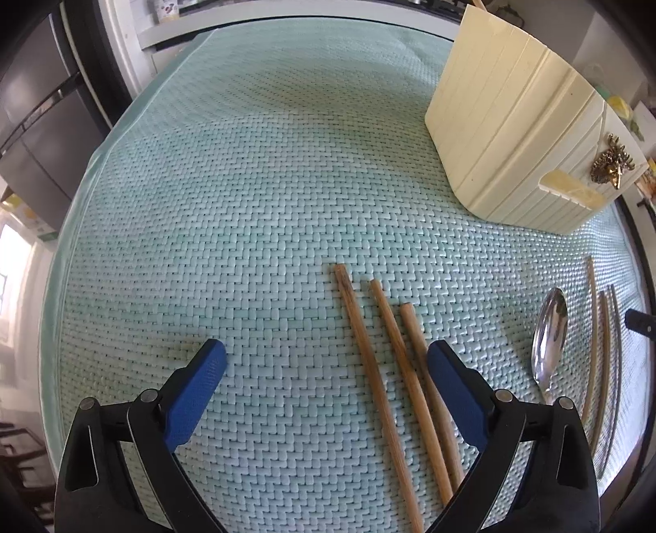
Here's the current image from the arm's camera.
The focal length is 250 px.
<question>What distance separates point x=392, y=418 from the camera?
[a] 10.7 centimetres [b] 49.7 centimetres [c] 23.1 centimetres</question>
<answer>a</answer>
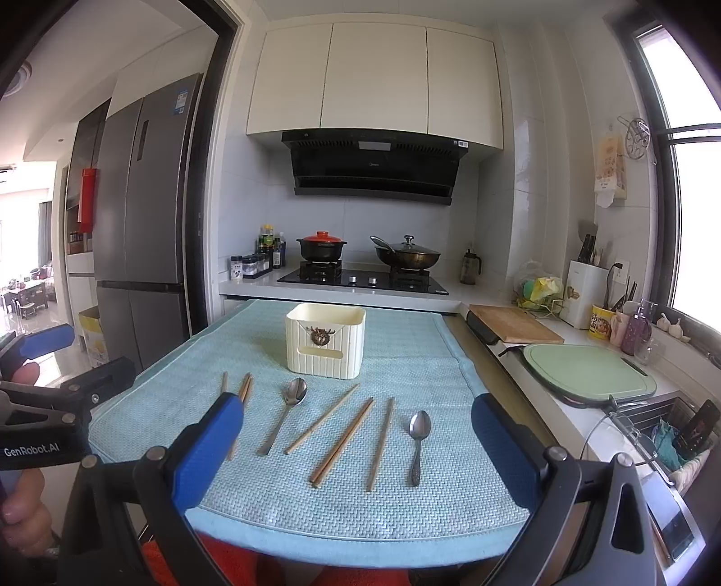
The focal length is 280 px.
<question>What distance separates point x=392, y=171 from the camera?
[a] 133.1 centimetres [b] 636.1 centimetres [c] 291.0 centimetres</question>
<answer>a</answer>
